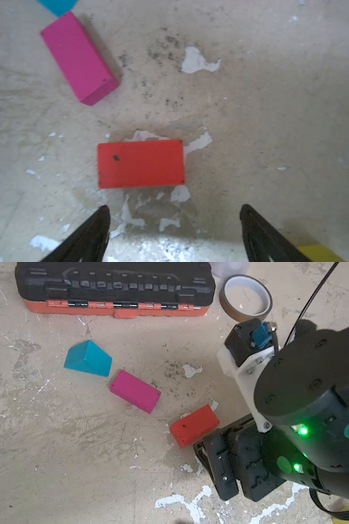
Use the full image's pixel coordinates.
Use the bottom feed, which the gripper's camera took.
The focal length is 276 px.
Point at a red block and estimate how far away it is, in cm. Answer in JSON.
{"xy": [194, 426], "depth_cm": 35.4}
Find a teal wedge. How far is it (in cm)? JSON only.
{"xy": [88, 358], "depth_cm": 34.7}
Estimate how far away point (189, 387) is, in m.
0.394
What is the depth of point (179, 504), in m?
0.328
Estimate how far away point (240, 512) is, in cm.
33.9
